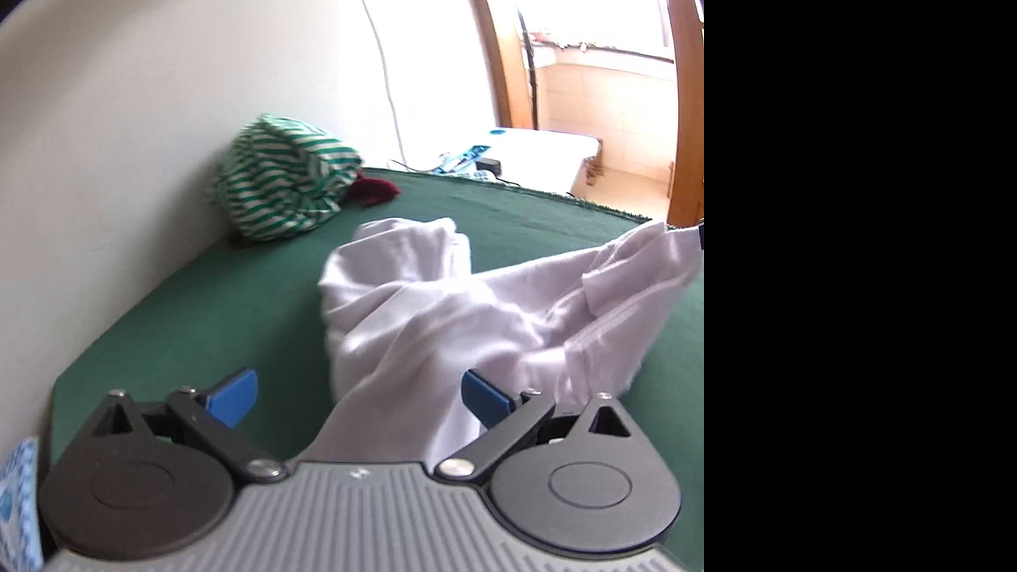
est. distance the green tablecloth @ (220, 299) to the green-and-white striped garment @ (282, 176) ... 20.4 cm
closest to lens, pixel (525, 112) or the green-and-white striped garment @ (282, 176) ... the green-and-white striped garment @ (282, 176)
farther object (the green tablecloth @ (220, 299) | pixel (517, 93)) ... pixel (517, 93)
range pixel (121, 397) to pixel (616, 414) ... 15.3 cm
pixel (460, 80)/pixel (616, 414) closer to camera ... pixel (616, 414)
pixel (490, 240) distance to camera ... 35.7 cm
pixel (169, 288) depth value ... 51.2 cm
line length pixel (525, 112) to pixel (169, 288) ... 150.0 cm
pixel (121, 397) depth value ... 8.0 cm
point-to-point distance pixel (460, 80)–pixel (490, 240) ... 92.7 cm
